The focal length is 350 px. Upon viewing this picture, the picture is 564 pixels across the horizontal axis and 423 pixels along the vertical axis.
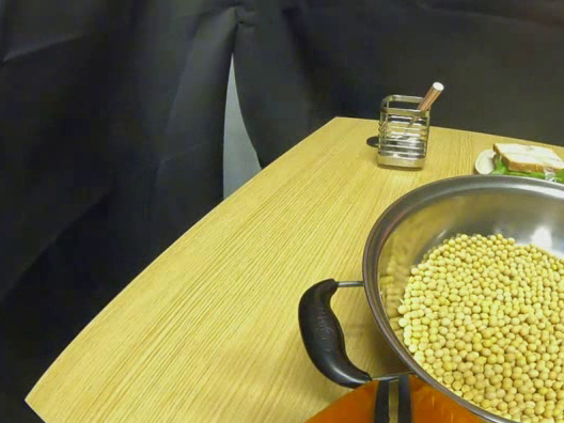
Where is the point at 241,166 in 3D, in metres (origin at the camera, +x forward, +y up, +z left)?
(0.910, 0.136, 0.111)

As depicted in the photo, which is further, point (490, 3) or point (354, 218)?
point (490, 3)

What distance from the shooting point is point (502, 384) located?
15.5 centimetres

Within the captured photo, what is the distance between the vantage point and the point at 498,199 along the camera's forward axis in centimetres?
28.1

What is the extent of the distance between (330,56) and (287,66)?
118 mm

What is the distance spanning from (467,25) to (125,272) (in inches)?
38.21

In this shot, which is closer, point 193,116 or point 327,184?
point 327,184

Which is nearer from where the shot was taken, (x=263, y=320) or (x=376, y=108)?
(x=263, y=320)

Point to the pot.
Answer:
(542, 309)

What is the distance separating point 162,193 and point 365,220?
1.704 ft

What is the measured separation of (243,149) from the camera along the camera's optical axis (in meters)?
0.894

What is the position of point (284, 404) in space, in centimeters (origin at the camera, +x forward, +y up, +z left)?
(19.3, -14.2, 0.8)

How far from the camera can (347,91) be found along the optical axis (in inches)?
32.38

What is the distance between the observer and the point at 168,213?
0.764m

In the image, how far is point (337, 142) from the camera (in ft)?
2.042

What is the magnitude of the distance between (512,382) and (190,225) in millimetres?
766

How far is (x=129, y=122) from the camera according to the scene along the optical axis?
0.628m

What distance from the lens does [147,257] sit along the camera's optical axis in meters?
0.744
